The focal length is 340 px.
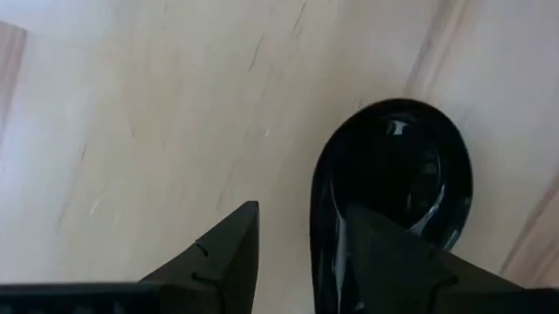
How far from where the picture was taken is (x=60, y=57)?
12.4cm

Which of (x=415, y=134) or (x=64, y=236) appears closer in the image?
(x=415, y=134)

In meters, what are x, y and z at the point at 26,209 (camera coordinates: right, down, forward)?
(-0.105, 0.022, 0.136)

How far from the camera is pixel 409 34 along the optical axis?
0.363 ft

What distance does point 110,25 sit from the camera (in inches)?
4.75

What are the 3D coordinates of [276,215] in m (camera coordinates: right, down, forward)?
(-0.001, 0.022, 0.125)

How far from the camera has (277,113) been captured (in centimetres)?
11.9

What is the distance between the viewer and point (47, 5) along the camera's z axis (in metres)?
0.122

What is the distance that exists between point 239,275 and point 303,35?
7.9cm

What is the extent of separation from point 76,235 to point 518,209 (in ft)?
0.546

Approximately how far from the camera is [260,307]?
131 mm

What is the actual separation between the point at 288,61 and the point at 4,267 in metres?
0.148

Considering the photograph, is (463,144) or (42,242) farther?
(42,242)

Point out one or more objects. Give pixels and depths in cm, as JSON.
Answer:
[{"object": "dark oval mini plate", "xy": [400, 177], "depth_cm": 11.4}]

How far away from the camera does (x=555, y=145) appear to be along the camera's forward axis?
11.1cm

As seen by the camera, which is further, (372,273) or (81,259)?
(81,259)

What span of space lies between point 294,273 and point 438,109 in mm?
78

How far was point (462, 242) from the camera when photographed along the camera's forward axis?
11.9 cm
